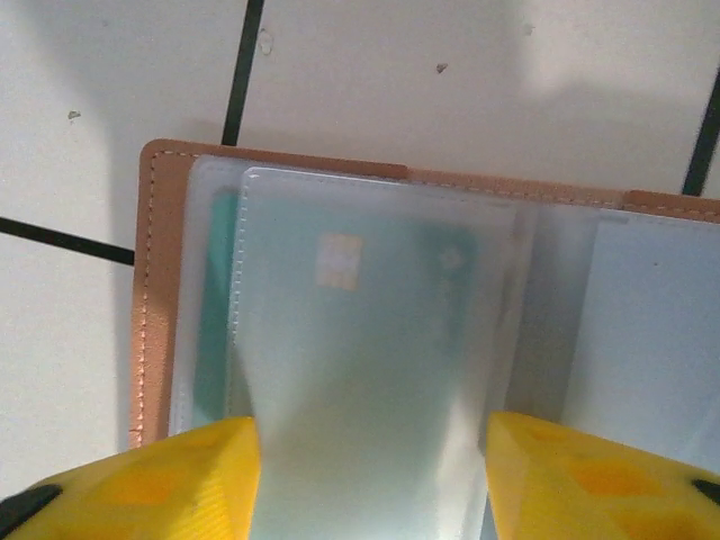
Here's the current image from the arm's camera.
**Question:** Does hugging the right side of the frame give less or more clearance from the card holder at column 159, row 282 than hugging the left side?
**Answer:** more

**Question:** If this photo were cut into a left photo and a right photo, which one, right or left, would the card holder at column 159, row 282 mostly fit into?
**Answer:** left

